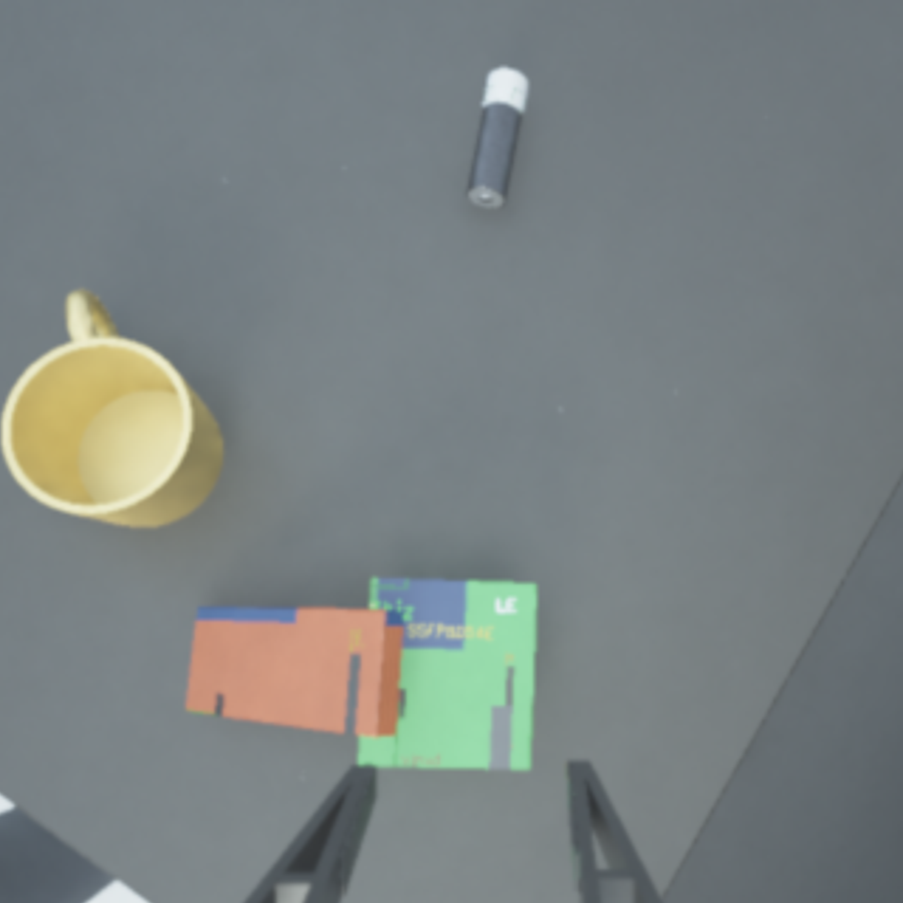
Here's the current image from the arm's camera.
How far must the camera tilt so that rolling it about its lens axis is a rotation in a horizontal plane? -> 12°
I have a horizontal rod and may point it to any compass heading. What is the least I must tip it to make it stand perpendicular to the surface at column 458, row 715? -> 90°
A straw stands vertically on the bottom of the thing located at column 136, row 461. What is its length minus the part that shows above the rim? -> 6 centimetres
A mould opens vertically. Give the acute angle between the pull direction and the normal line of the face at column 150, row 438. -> 0°
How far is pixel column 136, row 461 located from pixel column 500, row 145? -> 24 centimetres
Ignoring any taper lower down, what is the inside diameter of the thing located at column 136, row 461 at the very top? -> 7 centimetres
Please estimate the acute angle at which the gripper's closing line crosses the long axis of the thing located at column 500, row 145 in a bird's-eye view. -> 80°
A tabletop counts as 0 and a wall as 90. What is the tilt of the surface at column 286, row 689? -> 42°
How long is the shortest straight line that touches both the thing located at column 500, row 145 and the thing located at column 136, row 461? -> 17 centimetres
